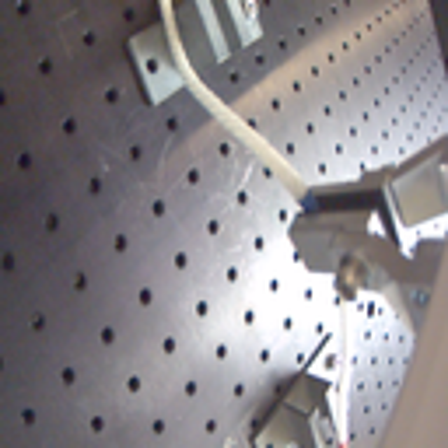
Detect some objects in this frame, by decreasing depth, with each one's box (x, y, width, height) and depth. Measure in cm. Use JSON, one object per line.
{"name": "gray metal bracket", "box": [252, 336, 84, 112], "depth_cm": 22.2}
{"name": "gray metal bracket", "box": [126, 0, 136, 105], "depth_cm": 16.9}

